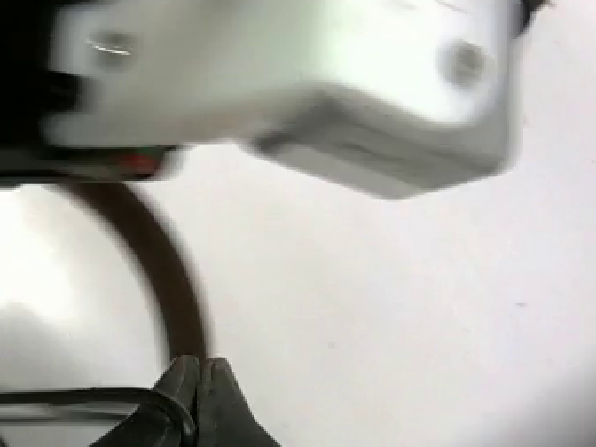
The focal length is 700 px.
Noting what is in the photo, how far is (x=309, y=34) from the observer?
90mm

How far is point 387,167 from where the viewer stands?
11.1 centimetres

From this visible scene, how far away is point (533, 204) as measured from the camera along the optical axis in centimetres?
56.0

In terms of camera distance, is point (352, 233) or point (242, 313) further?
point (352, 233)

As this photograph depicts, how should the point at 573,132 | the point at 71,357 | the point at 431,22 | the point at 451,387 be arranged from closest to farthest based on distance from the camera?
1. the point at 431,22
2. the point at 71,357
3. the point at 451,387
4. the point at 573,132

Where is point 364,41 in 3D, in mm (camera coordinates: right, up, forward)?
(8, 23, 90)

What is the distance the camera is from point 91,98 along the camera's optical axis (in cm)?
11.2

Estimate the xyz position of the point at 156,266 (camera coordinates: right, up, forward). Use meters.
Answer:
(-0.043, -0.013, 0.210)

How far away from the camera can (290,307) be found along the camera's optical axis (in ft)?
1.475

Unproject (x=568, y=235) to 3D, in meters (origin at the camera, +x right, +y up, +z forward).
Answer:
(0.210, -0.010, 0.568)

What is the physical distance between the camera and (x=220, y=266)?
438 mm

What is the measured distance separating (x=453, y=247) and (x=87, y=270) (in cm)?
26.2

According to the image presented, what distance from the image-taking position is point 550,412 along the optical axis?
51.4cm

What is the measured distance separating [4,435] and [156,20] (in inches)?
12.65

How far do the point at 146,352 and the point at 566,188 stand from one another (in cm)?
36.5

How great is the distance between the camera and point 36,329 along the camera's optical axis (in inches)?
14.97

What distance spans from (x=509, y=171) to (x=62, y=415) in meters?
0.377

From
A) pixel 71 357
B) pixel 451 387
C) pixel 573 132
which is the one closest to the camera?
pixel 71 357

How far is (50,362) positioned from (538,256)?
1.206ft

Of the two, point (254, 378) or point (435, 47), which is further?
point (254, 378)

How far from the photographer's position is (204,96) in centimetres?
10.0

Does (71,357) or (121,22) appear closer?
(121,22)

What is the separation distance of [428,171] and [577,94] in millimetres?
553
